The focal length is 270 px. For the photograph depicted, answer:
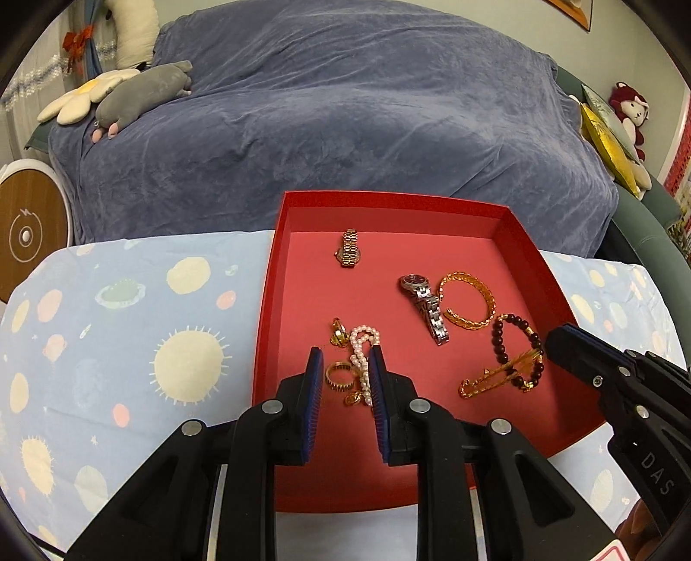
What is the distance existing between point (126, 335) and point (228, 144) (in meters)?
0.57

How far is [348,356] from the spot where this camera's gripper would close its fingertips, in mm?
59

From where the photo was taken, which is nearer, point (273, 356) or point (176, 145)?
point (273, 356)

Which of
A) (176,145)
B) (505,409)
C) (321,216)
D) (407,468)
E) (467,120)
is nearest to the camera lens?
(407,468)

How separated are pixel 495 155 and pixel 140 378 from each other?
2.809 feet

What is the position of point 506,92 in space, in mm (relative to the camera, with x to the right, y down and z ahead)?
(668, -828, 741)

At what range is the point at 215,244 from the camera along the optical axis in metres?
0.25

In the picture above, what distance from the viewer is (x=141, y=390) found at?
14.9cm

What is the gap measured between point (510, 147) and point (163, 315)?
0.88 m

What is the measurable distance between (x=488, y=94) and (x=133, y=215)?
137.1 centimetres

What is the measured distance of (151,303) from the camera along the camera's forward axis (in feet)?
0.65

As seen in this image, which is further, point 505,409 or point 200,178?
point 200,178

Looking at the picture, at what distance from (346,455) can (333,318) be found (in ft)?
0.34

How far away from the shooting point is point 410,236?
26.9 cm

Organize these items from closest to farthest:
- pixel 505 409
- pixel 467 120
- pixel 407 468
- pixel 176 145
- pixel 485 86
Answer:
pixel 407 468 < pixel 505 409 < pixel 176 145 < pixel 467 120 < pixel 485 86

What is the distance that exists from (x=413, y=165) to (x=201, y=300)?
60.0cm

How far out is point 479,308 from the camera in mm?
221

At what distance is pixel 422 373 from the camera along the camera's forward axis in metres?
0.18

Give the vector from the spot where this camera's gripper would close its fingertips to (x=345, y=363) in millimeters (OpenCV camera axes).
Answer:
(-1, 16, 51)

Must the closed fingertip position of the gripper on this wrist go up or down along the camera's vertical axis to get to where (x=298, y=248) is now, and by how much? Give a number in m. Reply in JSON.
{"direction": "up", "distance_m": 0.074}

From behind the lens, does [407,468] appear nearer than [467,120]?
Yes

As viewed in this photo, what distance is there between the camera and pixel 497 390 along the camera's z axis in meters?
0.17

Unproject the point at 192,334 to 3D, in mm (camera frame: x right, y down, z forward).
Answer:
(-122, 35, 185)

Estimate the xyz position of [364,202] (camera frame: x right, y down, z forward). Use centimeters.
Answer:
(1.6, -8.2, 24.1)

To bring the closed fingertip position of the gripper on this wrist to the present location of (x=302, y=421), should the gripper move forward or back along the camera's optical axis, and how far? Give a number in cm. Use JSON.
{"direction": "back", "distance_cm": 5.6}

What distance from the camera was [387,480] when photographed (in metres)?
0.13

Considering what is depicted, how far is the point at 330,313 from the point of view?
209 mm
